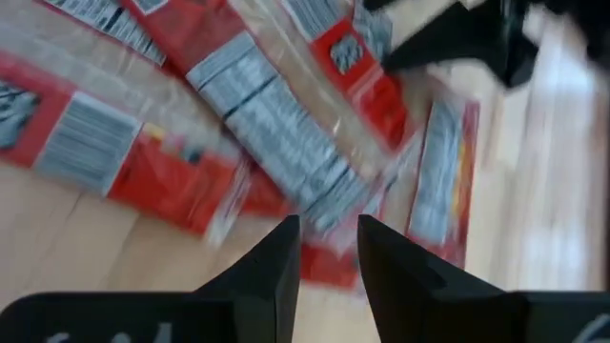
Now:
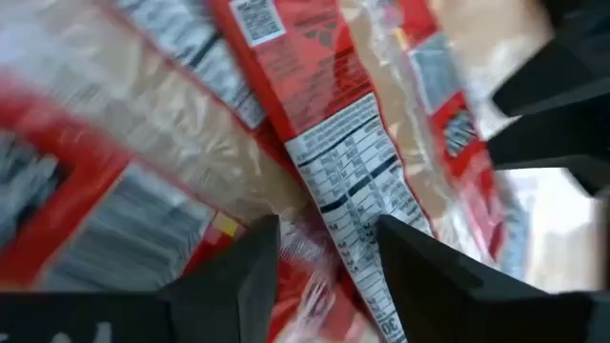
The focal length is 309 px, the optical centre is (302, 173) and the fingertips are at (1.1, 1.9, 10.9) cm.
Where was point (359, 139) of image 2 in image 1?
[243, 65]
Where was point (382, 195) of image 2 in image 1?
[271, 104]
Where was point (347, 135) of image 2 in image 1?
[231, 63]
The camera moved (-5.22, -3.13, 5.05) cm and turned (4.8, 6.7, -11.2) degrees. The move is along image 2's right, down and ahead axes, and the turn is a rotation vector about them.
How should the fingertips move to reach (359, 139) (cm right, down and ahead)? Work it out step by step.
Same point in image 1: (243, 65)
Lens distortion: small
With the camera's turn undone = (243, 65) rotated by (-4.8, -6.7, 11.2) degrees = (227, 78)
Disparity in x = 227 - 359 = -132 px
Pixels from centre = 227 - 302 = -75 px
Depth = (focal length × move right - pixels from centre × move ahead) / disparity = (309 × (-5.22) - (-75) × 5.05) / (-132) = (-1612.98 - (-378.75)) / (-132) = -1234.23 / (-132) = 9.4 cm
Right of the camera = (x - centre x) × depth / focal length = (359 - 302) × 9.4 / 309 = 1.7 cm
Down from the camera = (y - centre y) × depth / focal length = (139 - 173) × 9.4 / 309 = -1.0 cm
From the fingertips = (right, down, depth) - fingertips = (1.7, -1.0, 9.4) - (1.1, 1.9, 10.9) = (0.6, -2.9, -1.5) cm
Between the fingers? no
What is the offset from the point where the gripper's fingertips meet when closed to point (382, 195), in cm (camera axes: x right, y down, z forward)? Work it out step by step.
Same point in image 1: (271, 104)
Lens distortion: small
With the camera's turn undone = (271, 104) rotated by (-4.8, -6.7, 11.2) degrees = (247, 122)
Disparity in x = 247 - 382 = -135 px
Pixels from centre = 247 - 302 = -55 px
Depth = (focal length × move right - pixels from centre × move ahead) / disparity = (309 × (-5.22) - (-55) × 5.05) / (-135) = (-1612.98 - (-277.75)) / (-135) = -1335.23 / (-135) = 9.9 cm
Right of the camera = (x - centre x) × depth / focal length = (382 - 302) × 9.9 / 309 = 2.6 cm
Down from the camera = (y - centre y) × depth / focal length = (195 - 173) × 9.9 / 309 = 0.7 cm
From the fingertips = (right, down, depth) - fingertips = (2.6, 0.7, 9.9) - (1.1, 1.9, 10.9) = (1.5, -1.2, -1.0) cm
Between the fingers? maybe
